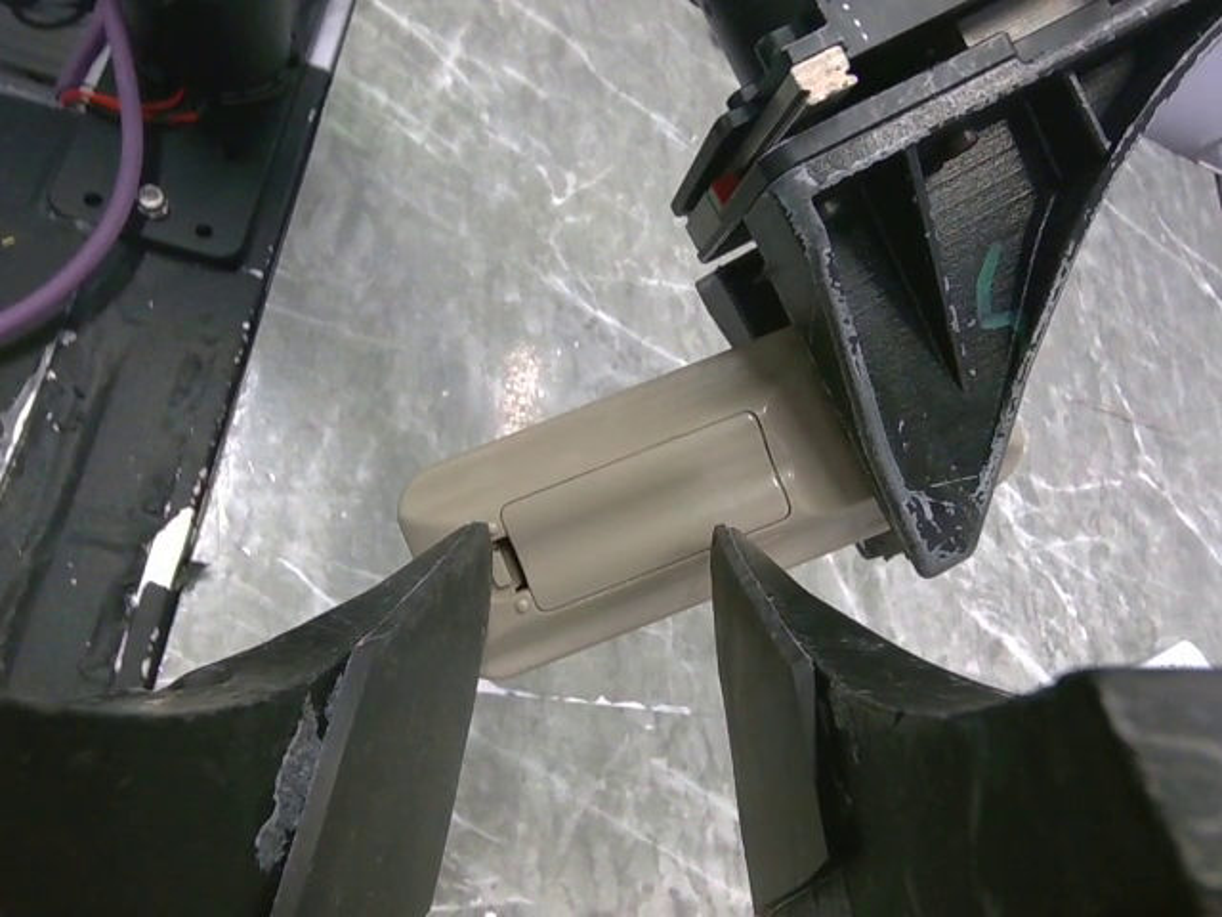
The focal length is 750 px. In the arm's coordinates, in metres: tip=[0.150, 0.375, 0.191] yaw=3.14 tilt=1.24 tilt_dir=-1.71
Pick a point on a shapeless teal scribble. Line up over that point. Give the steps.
Shapeless teal scribble: pixel (984, 287)
Going straight down, the gripper lands at: (598, 547)
Error right in the image ≈ 0.061 m
Error up in the image ≈ 0.047 m
Image right, in the arm's axes = (cos(yaw), sin(yaw)) = (cos(3.14), sin(3.14)) = (-1.000, 0.002)
Image up, in the arm's axes = (-sin(yaw), cos(yaw)) = (-0.002, -1.000)
Move = error right × image right + error up × image up = 0.061 × (-1.000, 0.002) + 0.047 × (-0.002, -1.000) = (-0.061, -0.047) m
New position = tip + move = (0.150, 0.375) + (-0.061, -0.047) = (0.089, 0.328) m
Distance to move = √((-0.061)² + (-0.047)²) = 0.077 m
Lined up to begin with (within 0.02 m)? 0.077 ≥ 0.02, so no
